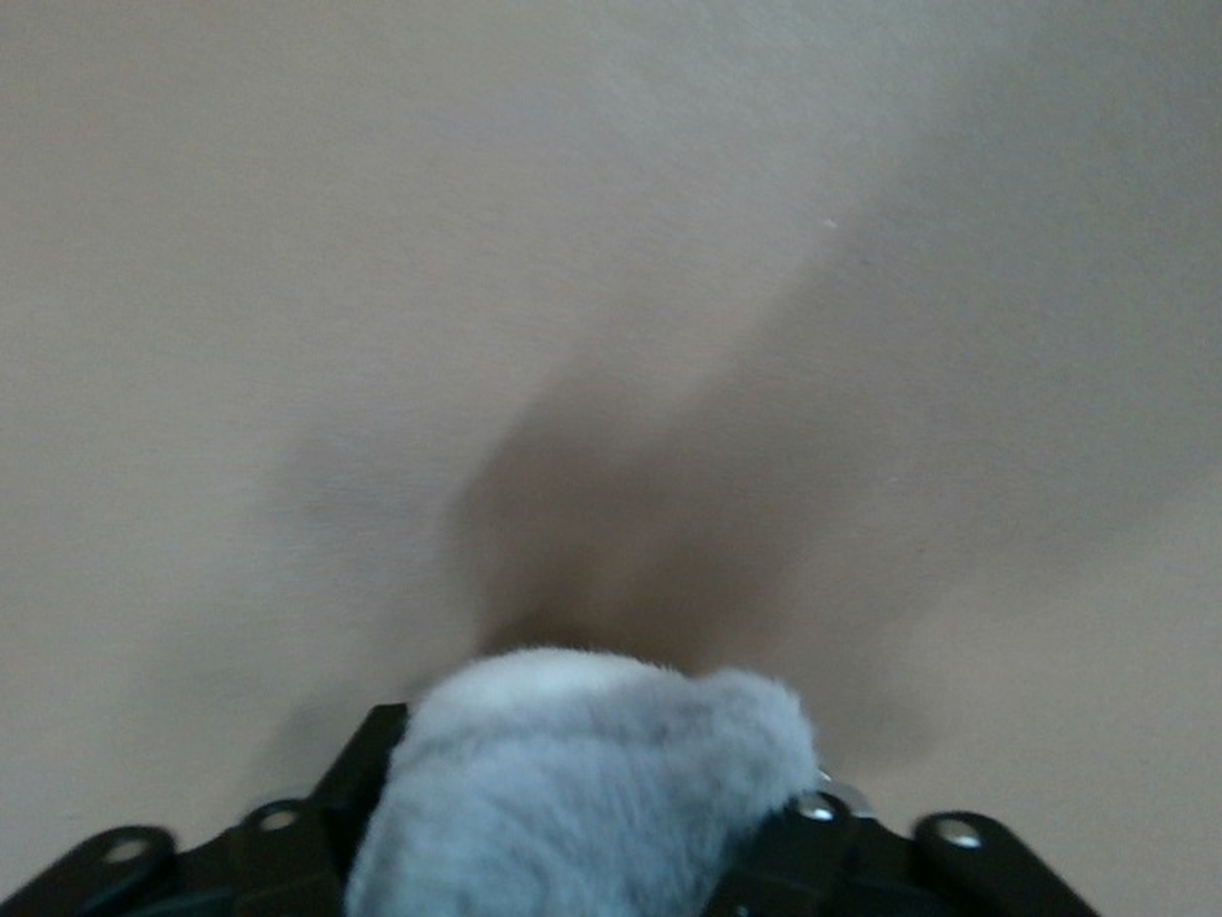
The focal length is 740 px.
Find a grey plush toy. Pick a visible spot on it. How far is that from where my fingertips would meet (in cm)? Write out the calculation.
Where the fingertips would meet: at (566, 730), depth ≈ 16.4 cm
Grey plush toy: at (566, 782), depth ≈ 12.0 cm
Forward = object depth - fingertip depth = 12.0 - 16.4 = -4.4 cm
Right of the fingertips ≈ 0.3 cm
Down from the fingertips ≈ -0.8 cm
Straight-line distance = √(forward² + right² + down²) = √((-4.4)² + 0.3² + (-0.8)²) = 4.5 cm
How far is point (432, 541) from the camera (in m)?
0.168
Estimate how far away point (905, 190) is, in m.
0.146
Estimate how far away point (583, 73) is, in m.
0.144
